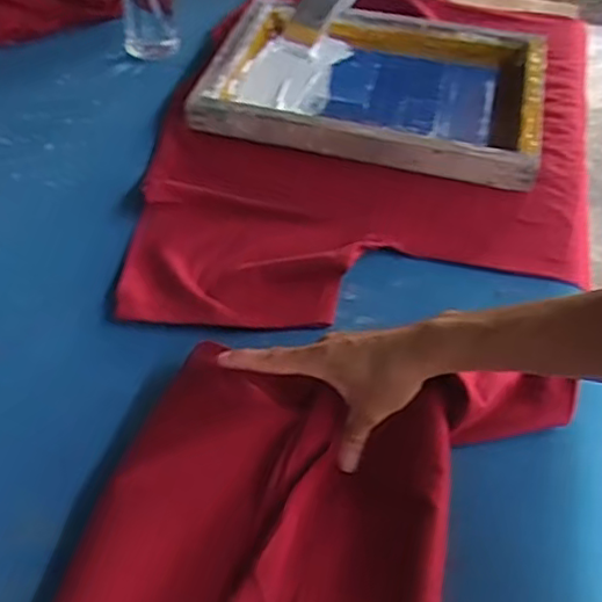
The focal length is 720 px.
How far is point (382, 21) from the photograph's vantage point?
98.0 centimetres

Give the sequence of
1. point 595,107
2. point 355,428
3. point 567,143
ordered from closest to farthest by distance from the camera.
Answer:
point 355,428 → point 567,143 → point 595,107

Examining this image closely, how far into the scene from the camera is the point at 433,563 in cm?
50.0

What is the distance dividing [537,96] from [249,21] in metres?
0.399

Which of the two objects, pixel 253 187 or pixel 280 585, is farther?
pixel 253 187

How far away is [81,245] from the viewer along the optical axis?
0.694 m

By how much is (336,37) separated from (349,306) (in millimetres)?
483

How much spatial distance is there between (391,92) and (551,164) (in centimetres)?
22.7

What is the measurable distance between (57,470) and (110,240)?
0.236 metres

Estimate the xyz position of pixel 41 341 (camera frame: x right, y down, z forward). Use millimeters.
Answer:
(-230, 36, 639)

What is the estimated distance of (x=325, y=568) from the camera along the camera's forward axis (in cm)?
49.1

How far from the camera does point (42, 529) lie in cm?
52.0

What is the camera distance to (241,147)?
82.3cm

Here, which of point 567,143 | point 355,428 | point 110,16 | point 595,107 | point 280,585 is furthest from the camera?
point 595,107

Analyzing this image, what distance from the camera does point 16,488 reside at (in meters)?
0.543

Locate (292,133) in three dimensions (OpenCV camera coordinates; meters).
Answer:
(-0.009, -0.188, 0.818)

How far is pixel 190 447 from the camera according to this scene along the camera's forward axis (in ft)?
1.790

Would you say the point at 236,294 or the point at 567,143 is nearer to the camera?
the point at 236,294

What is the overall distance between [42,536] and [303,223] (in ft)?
1.279

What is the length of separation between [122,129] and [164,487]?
46.7 centimetres

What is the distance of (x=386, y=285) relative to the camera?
27.73 inches

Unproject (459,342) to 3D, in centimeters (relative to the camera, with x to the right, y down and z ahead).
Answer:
(11.1, 2.9, 50.6)

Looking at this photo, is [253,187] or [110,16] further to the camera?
[110,16]
